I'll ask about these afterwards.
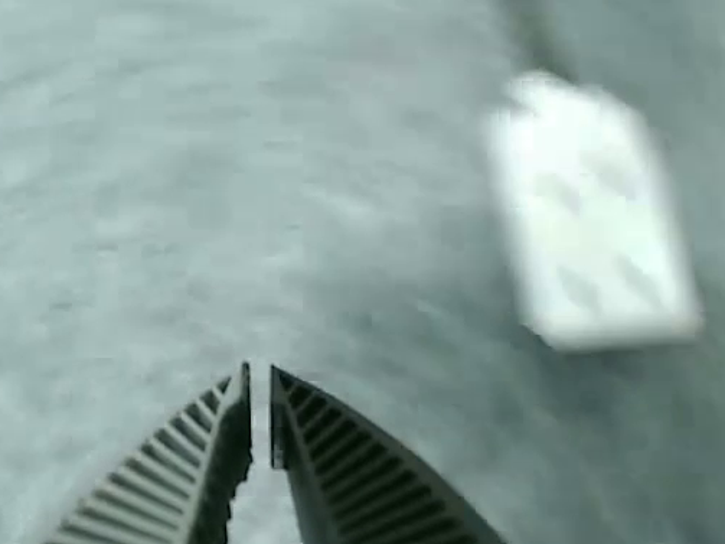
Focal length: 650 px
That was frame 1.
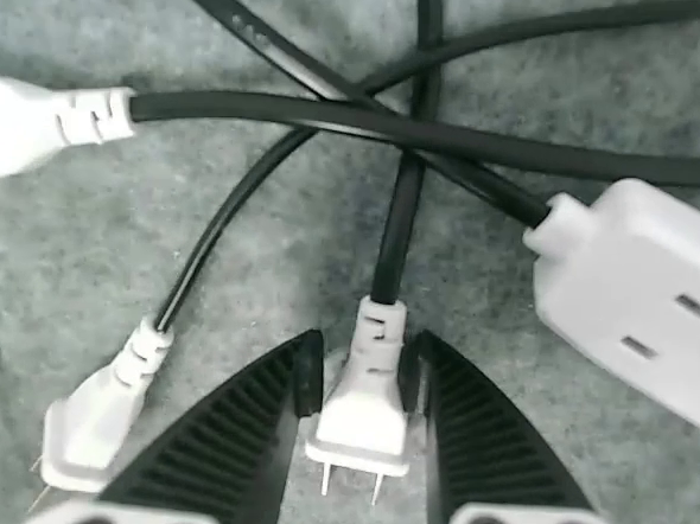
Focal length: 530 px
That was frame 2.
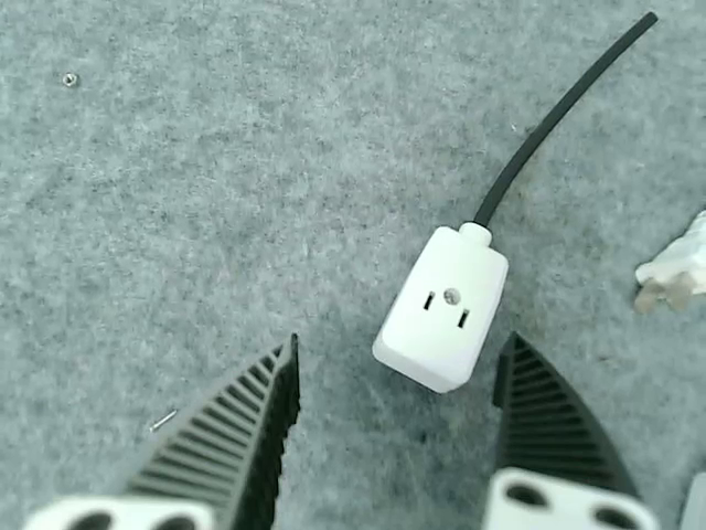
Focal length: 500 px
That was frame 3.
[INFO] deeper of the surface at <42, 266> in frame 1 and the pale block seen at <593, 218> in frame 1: The surface at <42, 266> in frame 1.
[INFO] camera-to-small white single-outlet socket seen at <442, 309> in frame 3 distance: 15.4 centimeters.
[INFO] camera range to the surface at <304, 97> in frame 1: 17.8 centimeters.
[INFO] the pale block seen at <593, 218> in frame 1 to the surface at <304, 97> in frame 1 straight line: 8.3 centimeters.
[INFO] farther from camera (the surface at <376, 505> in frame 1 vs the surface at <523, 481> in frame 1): The surface at <523, 481> in frame 1.
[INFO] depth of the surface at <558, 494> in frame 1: 15.0 centimeters.
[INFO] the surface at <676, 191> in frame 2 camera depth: 10.5 centimeters.
